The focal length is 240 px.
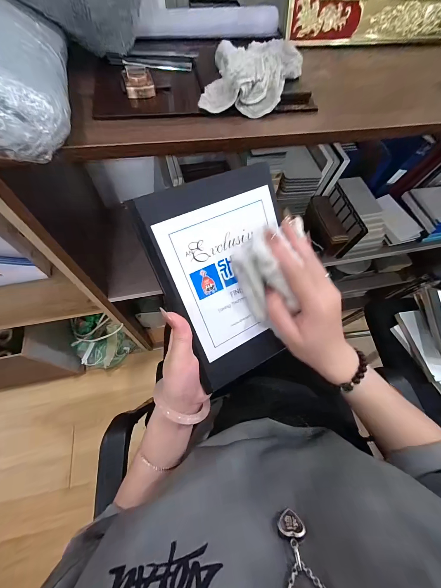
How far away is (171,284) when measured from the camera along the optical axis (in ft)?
0.738

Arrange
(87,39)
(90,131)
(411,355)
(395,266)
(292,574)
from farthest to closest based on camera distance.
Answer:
(395,266), (411,355), (87,39), (90,131), (292,574)

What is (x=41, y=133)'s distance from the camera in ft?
0.736

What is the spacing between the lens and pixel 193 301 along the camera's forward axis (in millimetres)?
237

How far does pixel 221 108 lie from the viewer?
306 mm

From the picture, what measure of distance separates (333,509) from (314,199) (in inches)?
25.95

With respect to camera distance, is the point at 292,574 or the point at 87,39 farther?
the point at 87,39

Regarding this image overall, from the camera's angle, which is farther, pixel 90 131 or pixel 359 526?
pixel 90 131

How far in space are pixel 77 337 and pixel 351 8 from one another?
1098 millimetres

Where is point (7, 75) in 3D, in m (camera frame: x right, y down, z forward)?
(-0.186, -0.190, 0.206)

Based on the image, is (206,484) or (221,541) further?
(206,484)

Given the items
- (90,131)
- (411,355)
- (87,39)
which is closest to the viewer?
(90,131)

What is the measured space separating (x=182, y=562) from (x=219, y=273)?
222 mm

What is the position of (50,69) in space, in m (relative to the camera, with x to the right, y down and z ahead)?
(-0.173, -0.228, 0.240)

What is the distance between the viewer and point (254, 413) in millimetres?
424

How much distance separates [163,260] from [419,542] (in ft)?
0.921

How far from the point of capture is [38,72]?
0.746 ft

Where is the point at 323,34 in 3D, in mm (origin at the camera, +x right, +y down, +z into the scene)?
(181, -454, 414)

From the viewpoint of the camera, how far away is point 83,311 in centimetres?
88.8

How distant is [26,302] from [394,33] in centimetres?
111.0

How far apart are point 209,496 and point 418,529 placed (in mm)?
152

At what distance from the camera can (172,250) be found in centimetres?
22.0

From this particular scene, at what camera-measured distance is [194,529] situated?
0.582 ft
